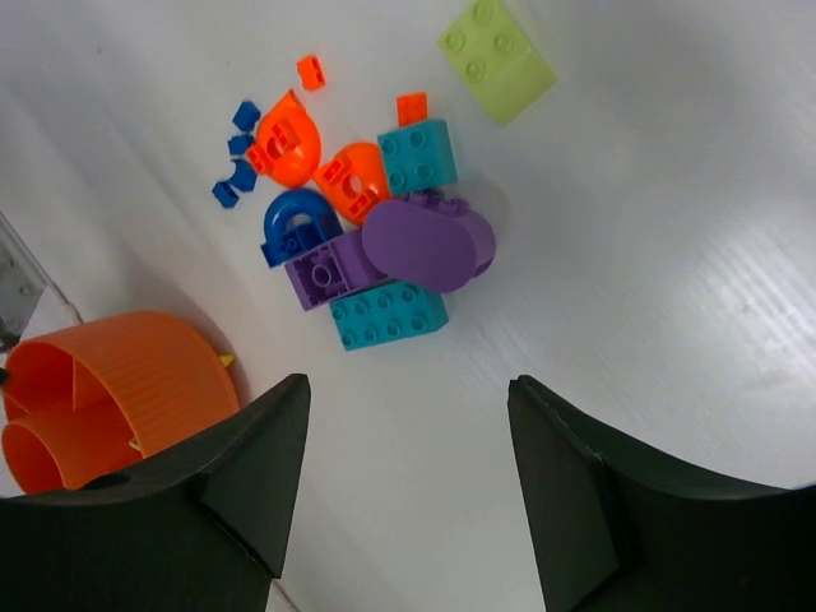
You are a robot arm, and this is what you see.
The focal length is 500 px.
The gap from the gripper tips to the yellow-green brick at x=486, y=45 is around 6 inches.
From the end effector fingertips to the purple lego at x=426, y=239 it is 4 inches.
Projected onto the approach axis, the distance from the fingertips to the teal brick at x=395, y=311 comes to 4 inches.
